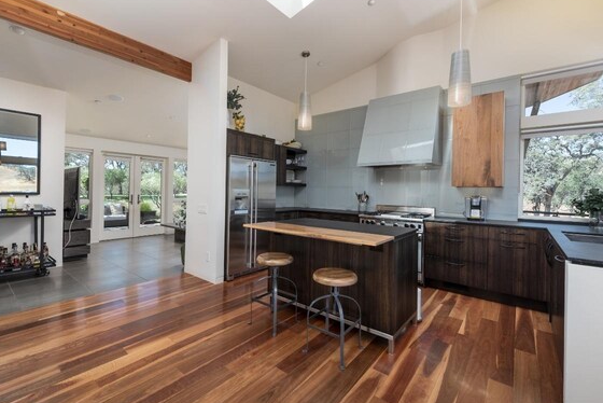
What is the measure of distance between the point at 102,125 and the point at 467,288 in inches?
283

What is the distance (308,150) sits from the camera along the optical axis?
5.73m

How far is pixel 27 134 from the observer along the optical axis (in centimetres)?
404

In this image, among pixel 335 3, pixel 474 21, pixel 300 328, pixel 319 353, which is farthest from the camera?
pixel 474 21

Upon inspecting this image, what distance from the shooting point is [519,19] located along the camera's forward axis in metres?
3.66

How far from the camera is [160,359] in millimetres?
2068

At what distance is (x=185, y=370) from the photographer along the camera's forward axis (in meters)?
1.95

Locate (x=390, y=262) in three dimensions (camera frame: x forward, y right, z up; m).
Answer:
(2.25, 0.70, -0.48)

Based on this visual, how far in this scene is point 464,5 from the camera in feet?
12.5

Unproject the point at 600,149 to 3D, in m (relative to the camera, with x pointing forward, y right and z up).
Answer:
(3.43, 3.52, 0.62)

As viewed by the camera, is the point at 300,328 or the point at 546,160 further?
the point at 546,160

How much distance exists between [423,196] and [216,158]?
3.10 m

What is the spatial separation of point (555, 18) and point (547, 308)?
3.38m

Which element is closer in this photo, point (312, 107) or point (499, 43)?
point (499, 43)

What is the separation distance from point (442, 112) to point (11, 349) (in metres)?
5.27

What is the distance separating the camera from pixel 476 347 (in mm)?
2356

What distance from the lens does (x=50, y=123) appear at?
167 inches

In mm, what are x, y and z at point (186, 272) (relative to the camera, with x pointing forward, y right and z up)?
(4139, -1705, -1039)

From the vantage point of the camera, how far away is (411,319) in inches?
106

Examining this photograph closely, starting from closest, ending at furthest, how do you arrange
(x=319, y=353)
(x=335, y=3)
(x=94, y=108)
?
(x=319, y=353), (x=335, y=3), (x=94, y=108)

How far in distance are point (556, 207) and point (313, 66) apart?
12.9 ft

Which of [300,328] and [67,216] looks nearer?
[300,328]

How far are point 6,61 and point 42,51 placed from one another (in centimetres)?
61
